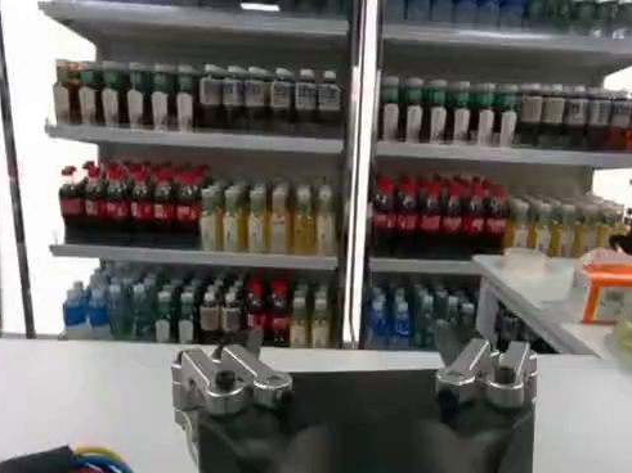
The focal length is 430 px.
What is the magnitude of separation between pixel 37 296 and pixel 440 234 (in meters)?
1.891

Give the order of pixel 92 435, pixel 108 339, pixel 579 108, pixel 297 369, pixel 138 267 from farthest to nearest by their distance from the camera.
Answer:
pixel 138 267 → pixel 108 339 → pixel 579 108 → pixel 297 369 → pixel 92 435

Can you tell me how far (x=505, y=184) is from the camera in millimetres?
1610

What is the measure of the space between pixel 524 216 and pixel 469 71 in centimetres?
59.1

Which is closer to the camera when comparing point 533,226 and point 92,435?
point 92,435

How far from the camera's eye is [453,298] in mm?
1358

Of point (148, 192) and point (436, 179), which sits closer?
point (148, 192)

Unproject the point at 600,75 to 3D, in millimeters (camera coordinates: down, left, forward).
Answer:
(-589, -1038, 1491)

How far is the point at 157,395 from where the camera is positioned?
477 millimetres

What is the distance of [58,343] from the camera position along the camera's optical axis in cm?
58.5

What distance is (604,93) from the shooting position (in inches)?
49.73

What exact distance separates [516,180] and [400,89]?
672mm

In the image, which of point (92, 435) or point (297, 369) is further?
point (297, 369)

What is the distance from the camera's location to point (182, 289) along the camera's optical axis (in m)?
1.481

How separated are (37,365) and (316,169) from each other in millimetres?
1245

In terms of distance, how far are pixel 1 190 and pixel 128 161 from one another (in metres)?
0.855

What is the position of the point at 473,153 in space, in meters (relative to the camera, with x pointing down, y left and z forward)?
(-0.252, -0.479, 1.272)

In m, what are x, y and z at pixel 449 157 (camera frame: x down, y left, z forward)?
(-0.241, -0.409, 1.281)

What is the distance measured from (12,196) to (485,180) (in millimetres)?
1462

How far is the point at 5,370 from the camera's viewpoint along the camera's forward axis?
1.688 feet

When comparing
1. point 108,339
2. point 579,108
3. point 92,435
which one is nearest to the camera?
point 92,435

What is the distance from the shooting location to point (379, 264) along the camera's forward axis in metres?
1.294

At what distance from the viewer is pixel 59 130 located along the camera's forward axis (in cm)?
130.0
